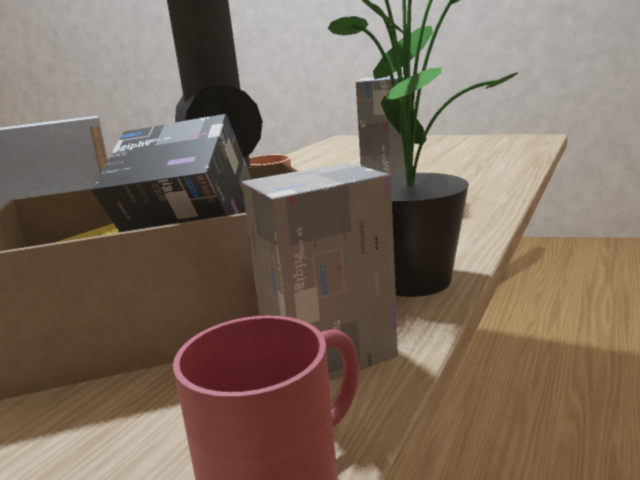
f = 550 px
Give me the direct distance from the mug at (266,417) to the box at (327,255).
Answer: Best guess: 156 mm.
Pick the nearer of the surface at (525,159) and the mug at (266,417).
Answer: The mug at (266,417), it seems.
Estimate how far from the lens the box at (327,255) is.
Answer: It's about 391 mm away.
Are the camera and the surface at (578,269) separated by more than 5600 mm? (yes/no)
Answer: no
